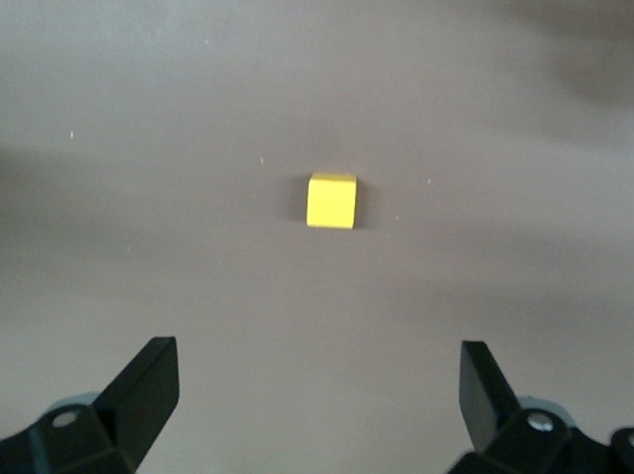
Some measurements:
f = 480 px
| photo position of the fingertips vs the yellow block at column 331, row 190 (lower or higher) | lower |
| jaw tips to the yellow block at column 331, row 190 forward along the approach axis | 34.1 cm |
